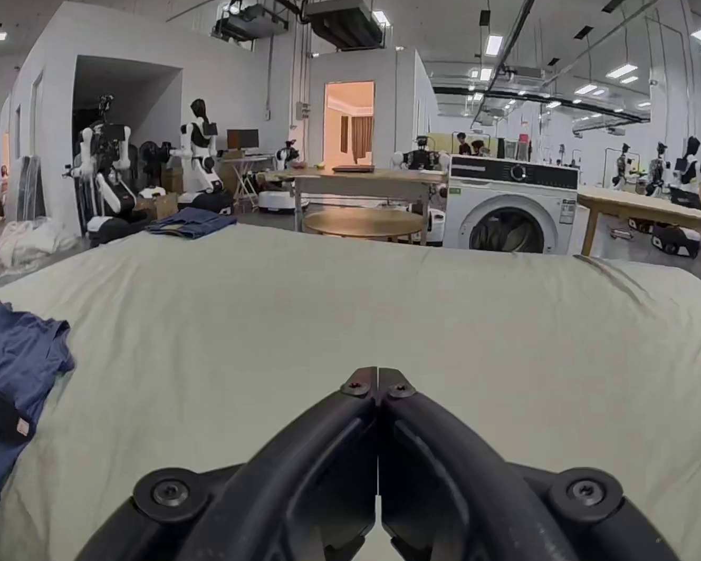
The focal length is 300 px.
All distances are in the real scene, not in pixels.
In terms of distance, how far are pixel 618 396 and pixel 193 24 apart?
6922mm

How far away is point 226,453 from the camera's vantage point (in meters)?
0.253

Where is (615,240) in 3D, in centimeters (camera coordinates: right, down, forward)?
(357.4, -41.7, 296.3)

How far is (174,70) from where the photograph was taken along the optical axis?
11.569ft

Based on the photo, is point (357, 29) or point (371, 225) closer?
point (371, 225)

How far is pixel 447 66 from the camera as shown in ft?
21.807

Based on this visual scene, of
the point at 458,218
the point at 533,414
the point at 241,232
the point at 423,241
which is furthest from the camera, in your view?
the point at 423,241

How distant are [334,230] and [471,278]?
1.012 metres

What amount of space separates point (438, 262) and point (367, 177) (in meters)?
0.804

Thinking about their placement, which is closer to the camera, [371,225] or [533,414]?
[533,414]

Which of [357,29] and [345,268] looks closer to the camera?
[345,268]

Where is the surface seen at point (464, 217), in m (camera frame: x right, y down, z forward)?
(0.490, -0.264, 1.200)

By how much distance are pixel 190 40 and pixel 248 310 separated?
550.7 cm

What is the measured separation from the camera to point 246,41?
15.352 feet

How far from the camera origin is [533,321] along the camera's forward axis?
0.456m

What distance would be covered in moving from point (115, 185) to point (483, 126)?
25.420ft

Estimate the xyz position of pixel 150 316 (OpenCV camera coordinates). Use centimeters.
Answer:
(-35.6, 7.4, 46.3)

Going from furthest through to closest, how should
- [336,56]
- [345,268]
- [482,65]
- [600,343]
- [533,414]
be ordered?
[482,65] > [336,56] > [345,268] > [600,343] > [533,414]

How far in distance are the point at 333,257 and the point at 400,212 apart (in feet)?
4.407

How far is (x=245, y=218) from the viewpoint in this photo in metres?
3.695

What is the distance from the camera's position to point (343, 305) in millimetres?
536

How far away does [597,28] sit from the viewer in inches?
158.91

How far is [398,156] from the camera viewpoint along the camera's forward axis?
2.523m
